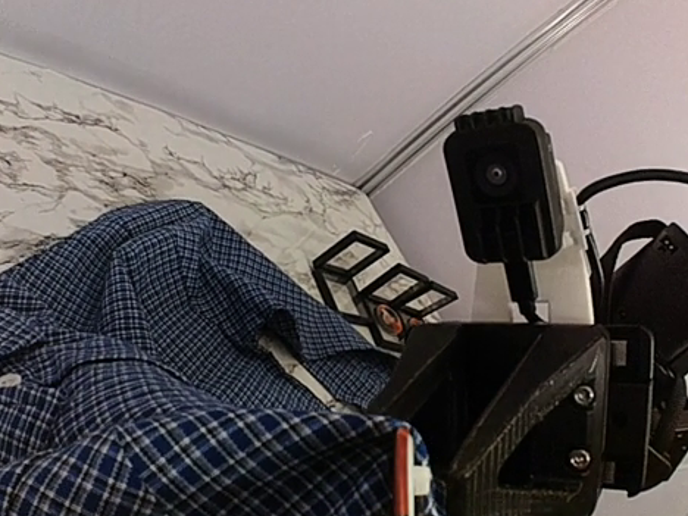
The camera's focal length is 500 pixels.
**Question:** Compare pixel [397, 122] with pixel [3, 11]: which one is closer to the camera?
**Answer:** pixel [3, 11]

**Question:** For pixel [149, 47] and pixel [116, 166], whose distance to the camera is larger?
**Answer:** Pixel [149, 47] is more distant.

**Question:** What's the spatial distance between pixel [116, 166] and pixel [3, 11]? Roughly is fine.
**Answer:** Around 212 millimetres, point to point.

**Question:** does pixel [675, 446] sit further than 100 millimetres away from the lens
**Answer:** yes

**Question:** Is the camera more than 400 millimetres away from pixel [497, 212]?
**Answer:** no

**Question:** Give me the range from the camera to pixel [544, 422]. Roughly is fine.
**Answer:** It's roughly 143 millimetres from the lens.

